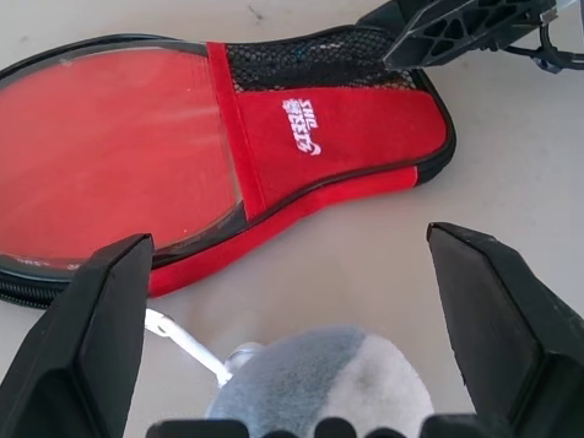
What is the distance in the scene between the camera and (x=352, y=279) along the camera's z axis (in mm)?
254

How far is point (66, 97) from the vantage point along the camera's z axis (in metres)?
0.301

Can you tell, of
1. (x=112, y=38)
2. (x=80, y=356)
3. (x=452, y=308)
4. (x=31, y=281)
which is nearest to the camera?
(x=80, y=356)

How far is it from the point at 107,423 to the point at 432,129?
0.263 m

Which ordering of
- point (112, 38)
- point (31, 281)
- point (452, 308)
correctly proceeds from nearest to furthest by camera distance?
point (452, 308) < point (31, 281) < point (112, 38)

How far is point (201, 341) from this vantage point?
0.225 metres

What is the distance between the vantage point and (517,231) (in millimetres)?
282

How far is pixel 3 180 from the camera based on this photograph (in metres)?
0.262

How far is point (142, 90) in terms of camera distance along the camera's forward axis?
310 millimetres

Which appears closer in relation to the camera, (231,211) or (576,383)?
(576,383)

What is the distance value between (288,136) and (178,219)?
81mm

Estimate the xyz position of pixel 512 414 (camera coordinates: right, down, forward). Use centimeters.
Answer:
(3.8, 3.4, 8.6)

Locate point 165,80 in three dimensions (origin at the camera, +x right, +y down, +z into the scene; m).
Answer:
(-0.083, -0.091, 0.315)

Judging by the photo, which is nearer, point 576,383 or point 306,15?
point 576,383

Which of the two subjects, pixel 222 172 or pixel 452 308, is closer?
pixel 452 308

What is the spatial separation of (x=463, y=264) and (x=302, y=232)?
0.529 ft

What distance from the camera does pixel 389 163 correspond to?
283 millimetres

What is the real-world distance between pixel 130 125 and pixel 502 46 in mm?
232

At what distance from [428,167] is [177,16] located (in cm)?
23.8

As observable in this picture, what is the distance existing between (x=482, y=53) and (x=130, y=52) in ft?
0.849

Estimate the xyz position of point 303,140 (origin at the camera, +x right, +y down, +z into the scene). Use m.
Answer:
(0.006, -0.046, 0.285)

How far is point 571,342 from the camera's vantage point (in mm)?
81

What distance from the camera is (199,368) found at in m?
0.219
